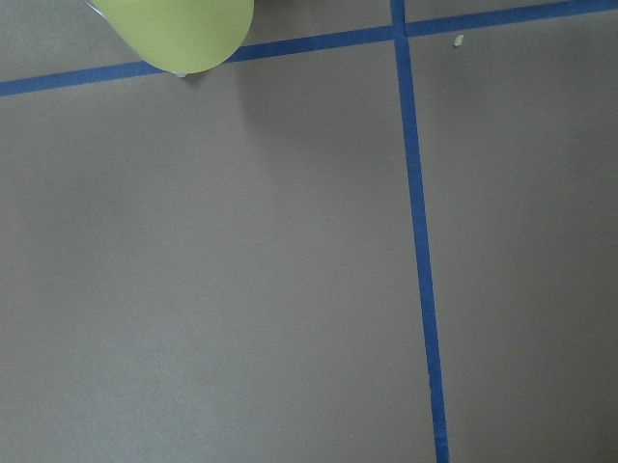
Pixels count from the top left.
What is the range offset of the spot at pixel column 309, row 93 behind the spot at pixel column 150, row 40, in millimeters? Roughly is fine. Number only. 116
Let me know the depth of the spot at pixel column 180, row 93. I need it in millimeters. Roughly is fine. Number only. 325
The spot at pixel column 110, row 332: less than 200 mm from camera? No.
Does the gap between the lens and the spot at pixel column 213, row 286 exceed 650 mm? No.
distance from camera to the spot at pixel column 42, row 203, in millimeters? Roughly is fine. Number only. 339
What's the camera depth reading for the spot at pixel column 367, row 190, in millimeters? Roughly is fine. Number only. 328
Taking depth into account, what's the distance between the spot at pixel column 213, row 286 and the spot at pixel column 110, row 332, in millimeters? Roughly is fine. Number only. 90
